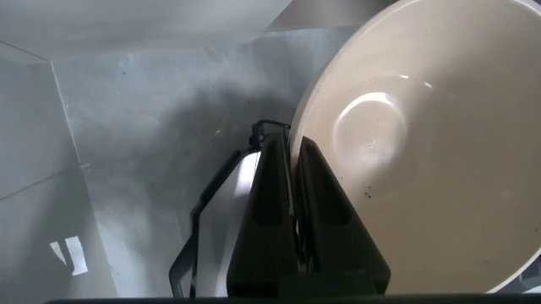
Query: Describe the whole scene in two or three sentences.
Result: A camera looks down past dark gripper fingers at a large beige bowl on a grey surface. The bowl holds only a few tiny dark specks, and a thin black cable and a black-edged object are beside the gripper. Some small white pieces lie towards the lower left.
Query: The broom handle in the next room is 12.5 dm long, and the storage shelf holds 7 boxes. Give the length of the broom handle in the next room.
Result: 12.5 dm
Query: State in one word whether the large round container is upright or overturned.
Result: Upright
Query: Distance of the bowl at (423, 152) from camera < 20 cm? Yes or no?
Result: yes
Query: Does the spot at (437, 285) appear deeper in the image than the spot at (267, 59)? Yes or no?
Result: no
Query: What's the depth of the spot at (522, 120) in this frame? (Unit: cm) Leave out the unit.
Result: 13.5
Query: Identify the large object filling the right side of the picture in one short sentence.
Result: It is a beige bowl with a smooth, shiny inside.
